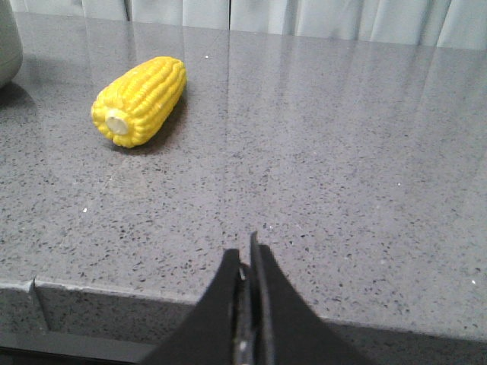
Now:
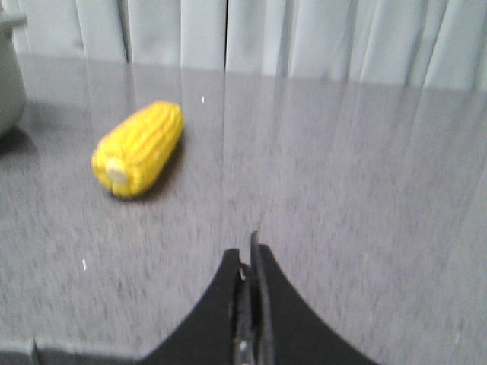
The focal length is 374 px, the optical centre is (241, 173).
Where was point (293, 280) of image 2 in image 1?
[301, 228]
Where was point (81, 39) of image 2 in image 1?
out of view
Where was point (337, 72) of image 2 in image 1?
[347, 31]
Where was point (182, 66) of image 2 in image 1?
[184, 24]
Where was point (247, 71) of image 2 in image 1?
[253, 30]
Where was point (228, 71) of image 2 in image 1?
[233, 28]
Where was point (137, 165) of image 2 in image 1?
[138, 116]
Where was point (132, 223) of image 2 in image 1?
[135, 174]
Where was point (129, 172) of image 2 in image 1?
[130, 123]
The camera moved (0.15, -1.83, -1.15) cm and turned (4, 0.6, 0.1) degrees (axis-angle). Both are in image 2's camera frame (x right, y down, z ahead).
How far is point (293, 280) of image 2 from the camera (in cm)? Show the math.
In image 1: (301, 228)
Lens distortion: small
Corrected for the turn = (301, 228) rotated by (-4, -0.6, -0.1) degrees = (298, 255)
Parallax in y = 255 - 280 = -25 px
Pixels from centre = 255 - 173 = 82 px
Depth = (focal length * move down - pixels from centre * move ahead) / parallax = (374 * (-1.83) - 82 * (-1.15)) / (-25) = (-684.42 - (-94.3)) / (-25) = -590.12 / (-25) = 23.6 cm
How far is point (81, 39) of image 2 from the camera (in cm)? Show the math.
In image 1: out of view, so can't triangulate
Depth: about 75.4 cm
